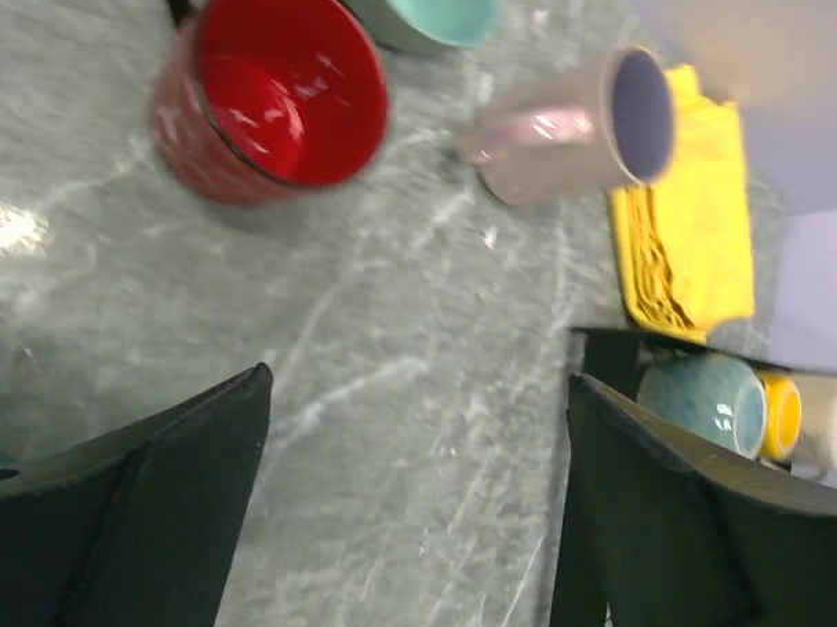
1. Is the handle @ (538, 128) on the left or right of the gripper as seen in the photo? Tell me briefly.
The handle @ (538, 128)? right.
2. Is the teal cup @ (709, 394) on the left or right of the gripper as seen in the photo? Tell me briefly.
The teal cup @ (709, 394)? right.
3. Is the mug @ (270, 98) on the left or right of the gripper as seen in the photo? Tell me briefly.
The mug @ (270, 98)? left.
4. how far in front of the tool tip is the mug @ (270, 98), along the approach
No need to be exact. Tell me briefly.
8 inches ahead.
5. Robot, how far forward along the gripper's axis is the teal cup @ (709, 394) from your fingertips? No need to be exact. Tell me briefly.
Approximately 6 inches.
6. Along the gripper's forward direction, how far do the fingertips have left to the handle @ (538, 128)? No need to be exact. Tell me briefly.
Around 8 inches to go.
